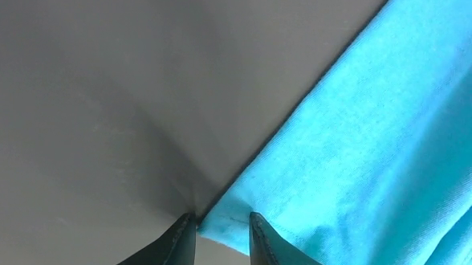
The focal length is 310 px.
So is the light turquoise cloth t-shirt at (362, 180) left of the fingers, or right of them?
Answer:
right
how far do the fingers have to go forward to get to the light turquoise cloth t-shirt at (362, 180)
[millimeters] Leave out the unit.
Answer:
12
